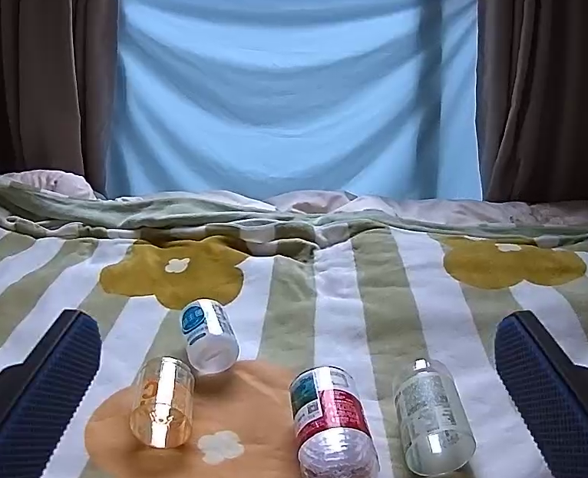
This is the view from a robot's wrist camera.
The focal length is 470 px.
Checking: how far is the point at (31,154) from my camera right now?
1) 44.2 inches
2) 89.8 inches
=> 1
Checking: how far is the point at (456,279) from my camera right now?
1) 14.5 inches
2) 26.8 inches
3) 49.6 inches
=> 2
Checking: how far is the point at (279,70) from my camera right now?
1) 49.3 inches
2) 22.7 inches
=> 1
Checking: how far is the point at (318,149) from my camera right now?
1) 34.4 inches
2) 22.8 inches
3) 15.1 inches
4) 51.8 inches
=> 4
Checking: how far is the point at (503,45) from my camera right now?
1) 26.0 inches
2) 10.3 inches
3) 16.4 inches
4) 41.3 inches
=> 4
